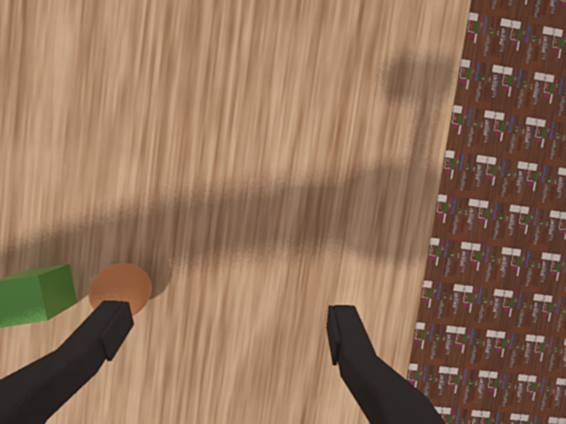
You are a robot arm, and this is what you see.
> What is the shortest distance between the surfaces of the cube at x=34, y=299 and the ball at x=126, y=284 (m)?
Approx. 0.026 meters
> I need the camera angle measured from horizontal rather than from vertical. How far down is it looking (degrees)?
Approx. 85°
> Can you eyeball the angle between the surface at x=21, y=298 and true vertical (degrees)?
Approx. 90°
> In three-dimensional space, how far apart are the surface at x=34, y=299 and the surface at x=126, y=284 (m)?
Approx. 0.063 meters
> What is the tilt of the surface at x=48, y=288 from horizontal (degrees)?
Approx. 90°
